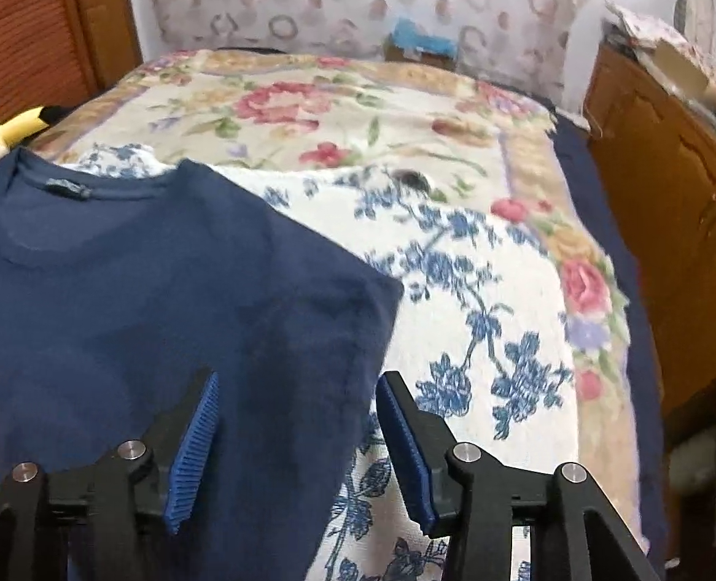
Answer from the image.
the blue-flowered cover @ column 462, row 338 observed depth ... 0.17 metres.
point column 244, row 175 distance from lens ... 0.23 metres.
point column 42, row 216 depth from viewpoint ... 0.19 metres.
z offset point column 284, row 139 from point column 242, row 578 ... 0.66 metres.
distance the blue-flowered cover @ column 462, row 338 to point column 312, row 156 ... 0.63 metres.
